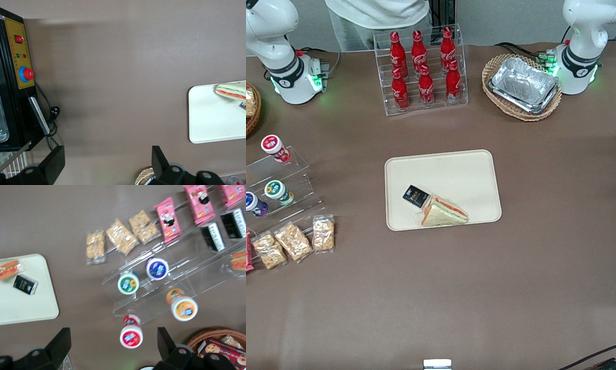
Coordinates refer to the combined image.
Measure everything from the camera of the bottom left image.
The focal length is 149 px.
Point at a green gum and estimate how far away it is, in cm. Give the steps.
Pixel: (128, 283)
Edge pixels: (120, 275), (136, 291)
Size in the image = √((136 - 120)² + (291 - 275)²) = 23 px
Physical size ≈ 5.7 cm
Depth = focal length × physical size / size in the image = 149 × 5.7 / 23 = 36.9 cm
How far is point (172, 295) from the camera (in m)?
0.381
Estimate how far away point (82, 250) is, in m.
0.549
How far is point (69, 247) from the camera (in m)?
0.549
